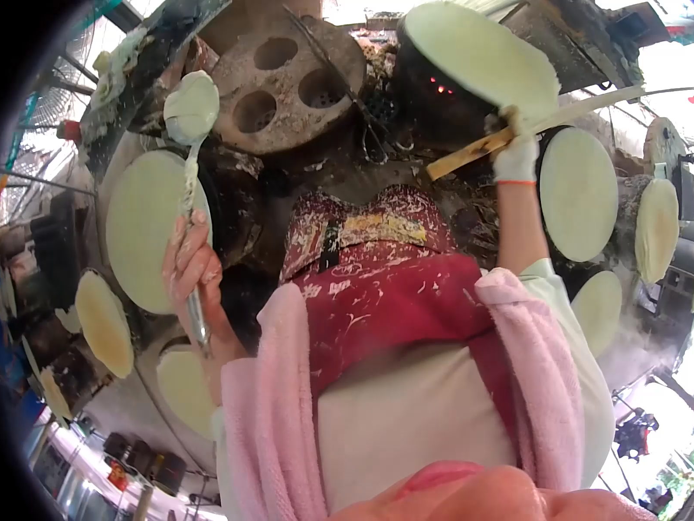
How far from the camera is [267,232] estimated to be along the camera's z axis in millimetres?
1180

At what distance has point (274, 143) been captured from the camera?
509 millimetres

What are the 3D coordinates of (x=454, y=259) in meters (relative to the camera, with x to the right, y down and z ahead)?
(0.118, -0.002, 0.280)

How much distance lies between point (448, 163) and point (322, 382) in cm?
38.5

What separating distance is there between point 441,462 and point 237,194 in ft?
2.525

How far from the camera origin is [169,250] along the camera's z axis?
230 millimetres

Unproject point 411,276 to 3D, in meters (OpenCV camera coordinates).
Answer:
(0.063, 0.016, 0.256)

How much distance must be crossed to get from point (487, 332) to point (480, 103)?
20.43 inches

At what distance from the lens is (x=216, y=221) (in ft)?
1.739

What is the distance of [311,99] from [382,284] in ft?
2.070

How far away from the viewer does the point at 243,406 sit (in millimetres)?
195

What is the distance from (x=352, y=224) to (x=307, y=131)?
0.735ft

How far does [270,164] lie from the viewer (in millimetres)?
864

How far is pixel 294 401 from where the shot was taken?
18.5 centimetres

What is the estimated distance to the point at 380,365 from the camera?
20.7 cm

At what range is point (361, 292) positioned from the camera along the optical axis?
0.875ft

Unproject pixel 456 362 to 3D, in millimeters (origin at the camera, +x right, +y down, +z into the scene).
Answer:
(92, 87, 201)
